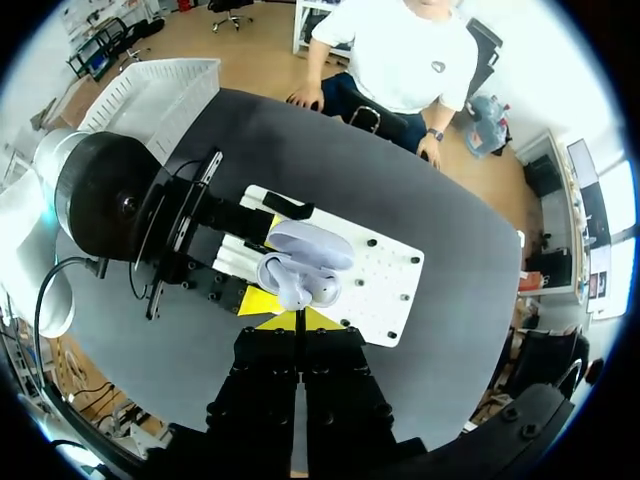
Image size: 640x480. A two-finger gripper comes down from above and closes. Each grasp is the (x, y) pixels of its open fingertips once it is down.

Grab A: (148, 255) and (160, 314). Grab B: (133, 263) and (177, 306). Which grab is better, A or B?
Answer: A

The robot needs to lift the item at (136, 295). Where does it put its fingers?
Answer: [[147, 264], [156, 305]]

